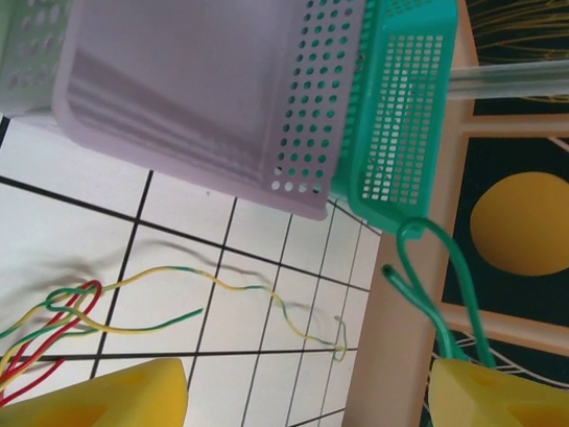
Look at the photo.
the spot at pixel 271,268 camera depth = 46.0 cm
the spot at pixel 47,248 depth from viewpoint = 25.8 cm
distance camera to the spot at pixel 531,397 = 6.9 cm
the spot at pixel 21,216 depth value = 24.5 cm
